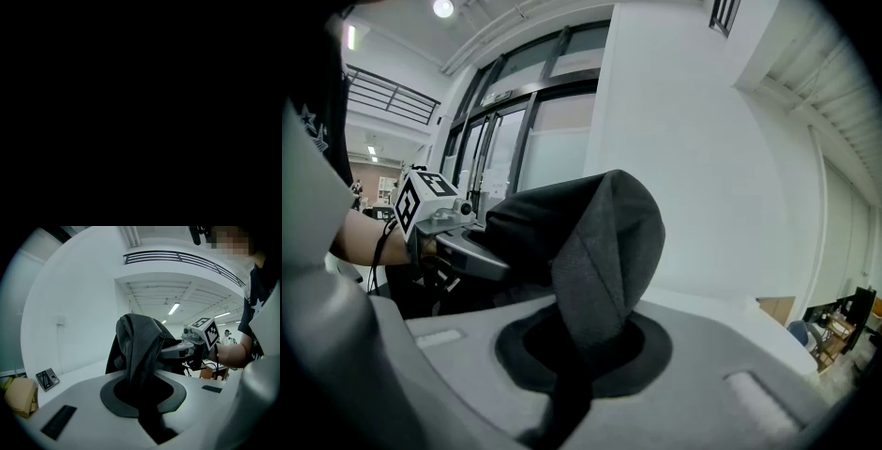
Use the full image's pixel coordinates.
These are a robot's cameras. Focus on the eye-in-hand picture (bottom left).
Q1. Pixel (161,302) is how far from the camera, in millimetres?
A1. The depth is 2675 mm.

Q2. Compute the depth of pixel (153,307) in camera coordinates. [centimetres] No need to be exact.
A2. About 322 cm.

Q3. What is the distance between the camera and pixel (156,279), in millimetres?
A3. Approximately 1393 mm.

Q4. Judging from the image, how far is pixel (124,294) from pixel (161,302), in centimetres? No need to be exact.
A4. Just about 170 cm.

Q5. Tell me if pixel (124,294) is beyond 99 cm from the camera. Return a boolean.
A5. True

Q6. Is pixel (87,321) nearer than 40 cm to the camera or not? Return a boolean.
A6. False

